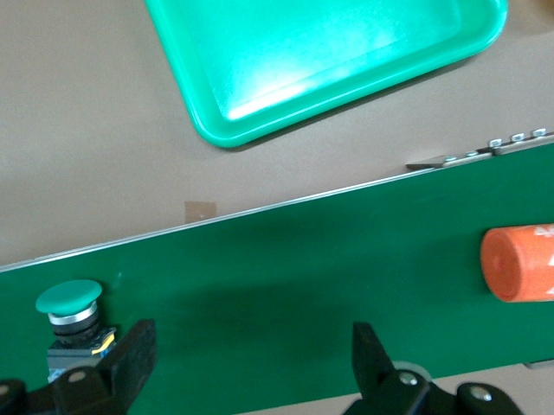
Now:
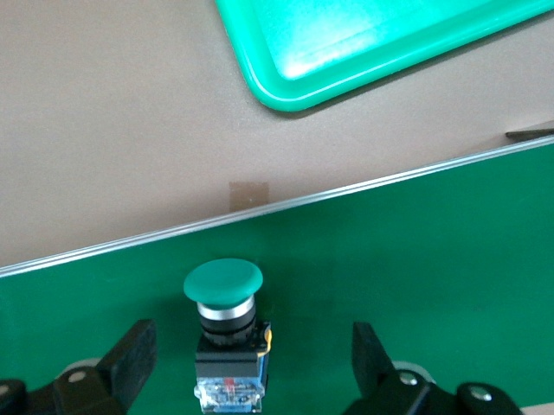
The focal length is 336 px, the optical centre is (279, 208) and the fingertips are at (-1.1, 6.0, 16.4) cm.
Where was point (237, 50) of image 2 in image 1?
[185, 100]
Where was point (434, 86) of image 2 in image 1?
[345, 128]
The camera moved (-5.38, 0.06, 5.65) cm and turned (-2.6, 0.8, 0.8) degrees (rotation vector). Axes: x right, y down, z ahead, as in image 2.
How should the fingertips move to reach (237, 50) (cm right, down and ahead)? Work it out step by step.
Same point in image 1: (185, 100)
Lens distortion: small
Corrected for the turn = (185, 100) rotated by (2.6, -0.8, -0.8) degrees = (177, 84)
Disparity in x = 177 - 237 = -60 px
Pixels from centre = 177 - 279 = -102 px
Depth = (focal length · move right - pixels from centre · move ahead) / disparity = (336 · (-5.38) - (-102) · 5.65) / (-60) = (-1807.68 - (-576.3)) / (-60) = -1231.38 / (-60) = 20.5 cm
Right of the camera ≈ -2.6 cm
Down from the camera ≈ -9.8 cm
Offset = (right, down, depth) - fingertips = (-2.6, -9.8, 20.5) - (-1.1, 6.0, 16.4) = (-1.5, -15.8, 4.1) cm
Would closing now pinch that exact spot? no
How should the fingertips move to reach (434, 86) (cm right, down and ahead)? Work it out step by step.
Same point in image 1: (345, 128)
Lens distortion: small
Corrected for the turn = (345, 128) rotated by (2.6, -0.8, -0.8) degrees = (340, 111)
Disparity in x = 340 - 434 = -94 px
Pixels from centre = 340 - 279 = 61 px
Depth = (focal length · move right - pixels from centre · move ahead) / disparity = (336 · (-5.38) - 61 · 5.65) / (-94) = (-1807.68 - 344.65) / (-94) = -2152.33 / (-94) = 22.9 cm
Right of the camera ≈ 10.7 cm
Down from the camera ≈ -8.5 cm
Offset = (right, down, depth) - fingertips = (10.7, -8.5, 22.9) - (-1.1, 6.0, 16.4) = (11.8, -14.5, 6.5) cm
Would closing now pinch that exact spot? no
